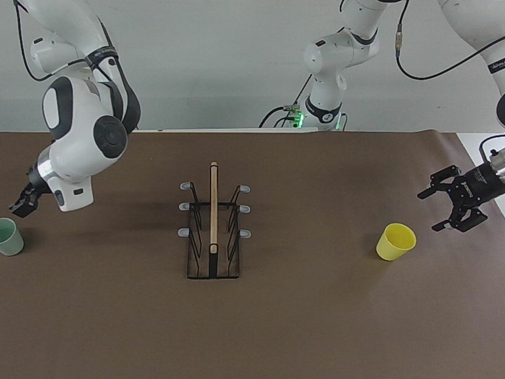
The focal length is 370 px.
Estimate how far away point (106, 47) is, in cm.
74.0
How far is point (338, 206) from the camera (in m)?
1.07
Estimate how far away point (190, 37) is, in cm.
163.7
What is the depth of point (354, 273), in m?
0.95
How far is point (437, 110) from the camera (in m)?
2.04
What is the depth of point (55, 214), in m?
1.05
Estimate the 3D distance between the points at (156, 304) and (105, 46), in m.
0.58
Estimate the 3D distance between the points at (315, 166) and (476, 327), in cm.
58.5
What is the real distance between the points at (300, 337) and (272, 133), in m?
0.67
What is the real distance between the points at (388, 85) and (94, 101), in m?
1.72
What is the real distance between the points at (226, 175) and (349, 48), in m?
0.53
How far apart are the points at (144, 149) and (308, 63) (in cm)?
57.4
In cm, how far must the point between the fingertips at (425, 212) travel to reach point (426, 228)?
19.6
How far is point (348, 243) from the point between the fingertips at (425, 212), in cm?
20.3
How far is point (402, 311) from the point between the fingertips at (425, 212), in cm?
24.3
